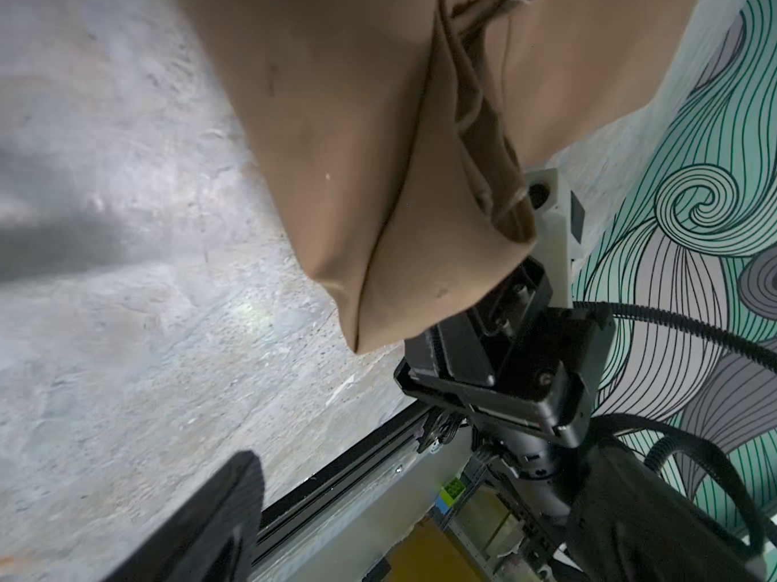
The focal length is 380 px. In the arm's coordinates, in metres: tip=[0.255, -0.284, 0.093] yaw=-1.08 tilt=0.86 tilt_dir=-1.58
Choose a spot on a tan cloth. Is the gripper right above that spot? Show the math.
Tan cloth: at (424, 38)
Going straight down, the gripper lands at: (261, 268)
Offset right in the picture ≈ 0.060 m
Offset up in the picture ≈ 0.061 m
Picture right, in the arm's axes = (cos(yaw), sin(yaw)) = (cos(-1.08), sin(-1.08)) = (0.471, -0.882)
Picture up, in the arm's axes = (-sin(yaw), cos(yaw)) = (0.882, 0.471)
Move = offset right × picture right + offset up × picture up = 0.060 × (0.471, -0.882) + 0.061 × (0.882, 0.471) = (0.082, -0.024) m
Target = tip + move = (0.255, -0.284) + (0.082, -0.024) = (0.337, -0.308) m
Distance to move = √(0.082² + (-0.024)²) = 0.085 m
Lined up (within 0.02 m)? 0.085 ≥ 0.02, so no
